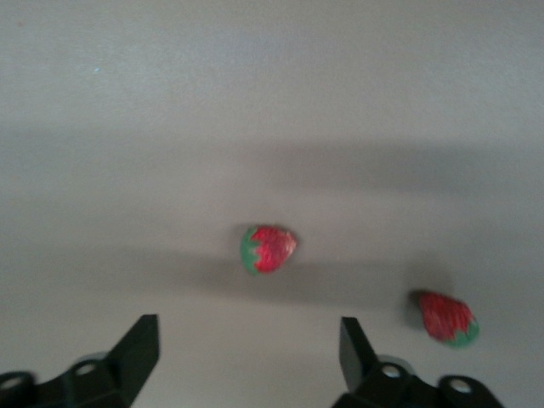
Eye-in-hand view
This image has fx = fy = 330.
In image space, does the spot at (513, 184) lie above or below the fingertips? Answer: above
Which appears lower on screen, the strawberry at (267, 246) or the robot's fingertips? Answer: the robot's fingertips
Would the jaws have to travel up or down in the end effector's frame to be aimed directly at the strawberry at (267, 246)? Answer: up
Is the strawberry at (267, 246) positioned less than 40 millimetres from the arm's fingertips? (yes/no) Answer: no
